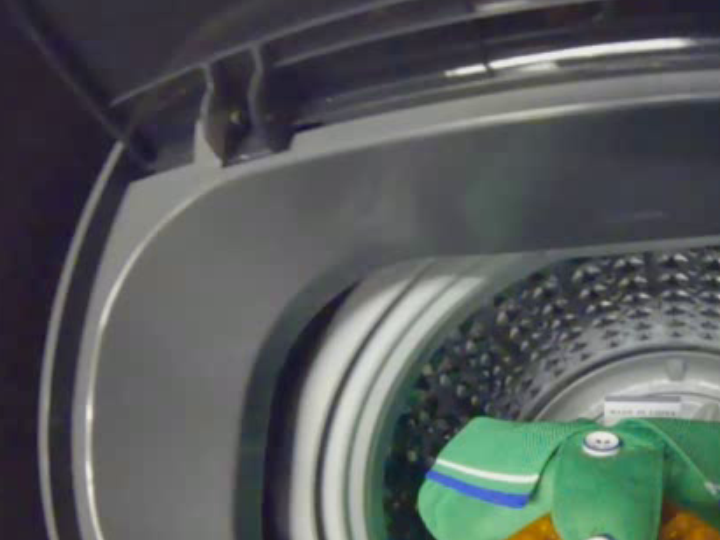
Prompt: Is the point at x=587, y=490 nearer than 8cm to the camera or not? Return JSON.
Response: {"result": false}

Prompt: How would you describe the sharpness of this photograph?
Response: Somewhat soft and slightly blurry.

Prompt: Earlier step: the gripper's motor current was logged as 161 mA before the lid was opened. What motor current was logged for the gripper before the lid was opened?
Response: 161 mA.

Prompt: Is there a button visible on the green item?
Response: Yes, there is.

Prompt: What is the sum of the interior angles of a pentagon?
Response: The interior angles of a pentagon sum to 540 degrees.

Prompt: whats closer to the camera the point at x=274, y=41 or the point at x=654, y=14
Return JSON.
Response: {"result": "point at x=654, y=14"}

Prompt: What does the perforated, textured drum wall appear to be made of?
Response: Shiny metal.

